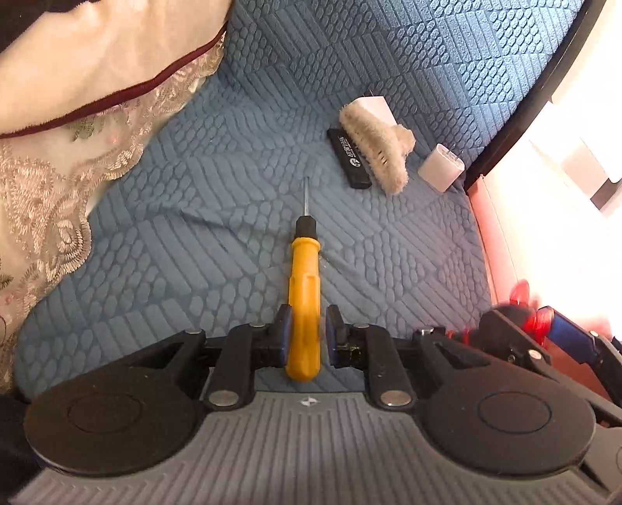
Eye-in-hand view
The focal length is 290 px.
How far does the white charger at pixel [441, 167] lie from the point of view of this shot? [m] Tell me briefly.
0.308 metres from the camera.
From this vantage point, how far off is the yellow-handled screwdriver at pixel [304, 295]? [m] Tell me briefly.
0.165 metres or so.
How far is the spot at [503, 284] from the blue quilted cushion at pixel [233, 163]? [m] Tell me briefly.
That's roughly 0.298 metres.
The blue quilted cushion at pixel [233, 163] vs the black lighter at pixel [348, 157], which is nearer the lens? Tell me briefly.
Looks like the blue quilted cushion.
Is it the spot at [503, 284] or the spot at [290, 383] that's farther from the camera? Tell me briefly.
The farther one is the spot at [503, 284].
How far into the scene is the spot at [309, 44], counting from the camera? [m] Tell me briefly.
It's roughly 0.262 metres from the lens.
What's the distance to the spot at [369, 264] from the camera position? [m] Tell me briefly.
Approximately 0.228 metres.
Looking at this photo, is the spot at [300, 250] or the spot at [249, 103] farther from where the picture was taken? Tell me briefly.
I'd go with the spot at [249, 103].
